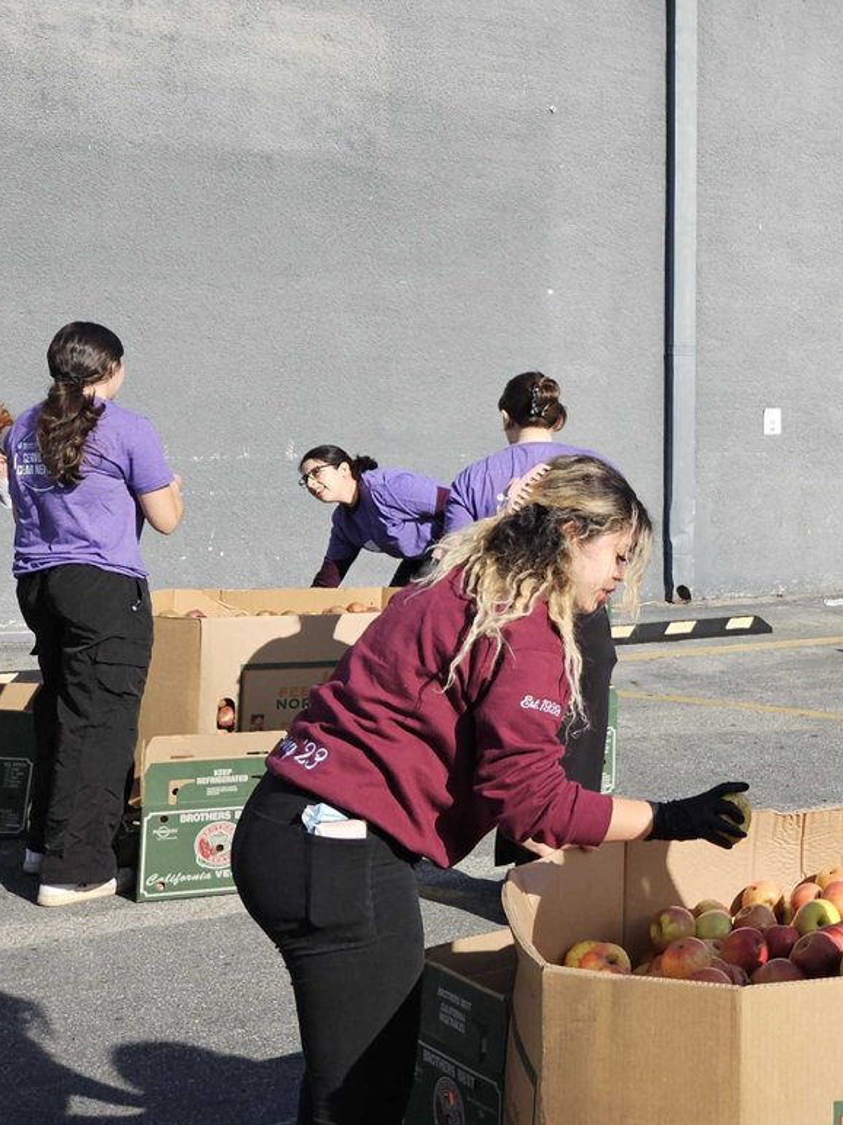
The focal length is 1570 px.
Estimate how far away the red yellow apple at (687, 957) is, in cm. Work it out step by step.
Edge pixels: (659, 955), (715, 955)
True span ≈ 11.3 cm
Span in the image = 715 - 659 = 56 px
Distance = focal length × true span / span in the image = 1570 × 11.3 / 56 = 316.8 cm
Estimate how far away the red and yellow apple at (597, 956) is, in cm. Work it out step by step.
Edge pixels: (564, 954), (631, 965)
True span ≈ 13.6 cm
Span in the image = √((631 - 564)² + (965 - 954)²) = 68 px
Distance = focal length × true span / span in the image = 1570 × 13.6 / 68 = 314.0 cm
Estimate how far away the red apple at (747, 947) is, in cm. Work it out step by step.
Edge pixels: (719, 950), (769, 950)
True span ≈ 10.3 cm
Span in the image = 769 - 719 = 50 px
Distance = focal length × true span / span in the image = 1570 × 10.3 / 50 = 323.4 cm
